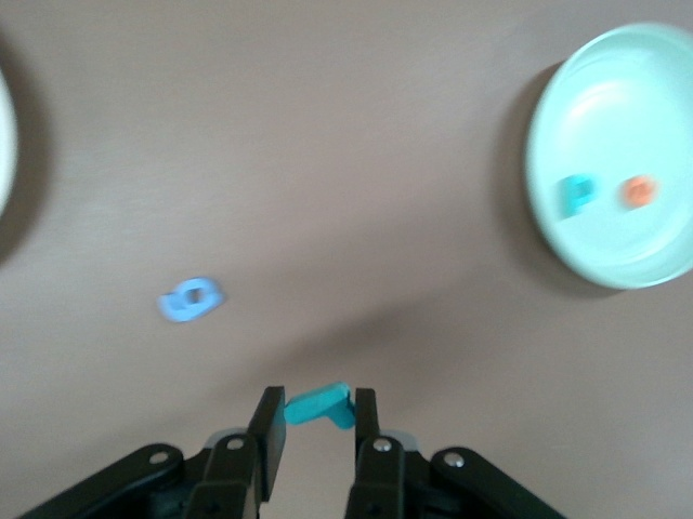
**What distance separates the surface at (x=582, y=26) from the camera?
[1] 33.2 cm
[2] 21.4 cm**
1

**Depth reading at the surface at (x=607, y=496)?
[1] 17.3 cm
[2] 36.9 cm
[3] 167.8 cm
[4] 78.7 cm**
2

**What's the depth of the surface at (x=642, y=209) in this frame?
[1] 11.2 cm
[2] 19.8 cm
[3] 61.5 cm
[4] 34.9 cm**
4

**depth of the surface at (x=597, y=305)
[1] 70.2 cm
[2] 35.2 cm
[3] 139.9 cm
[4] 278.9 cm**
2

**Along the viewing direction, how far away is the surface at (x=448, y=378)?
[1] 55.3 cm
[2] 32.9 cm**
2

